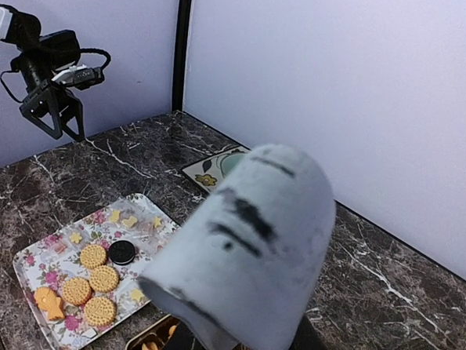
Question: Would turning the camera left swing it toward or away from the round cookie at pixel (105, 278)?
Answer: toward

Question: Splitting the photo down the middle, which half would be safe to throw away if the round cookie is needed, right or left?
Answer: right

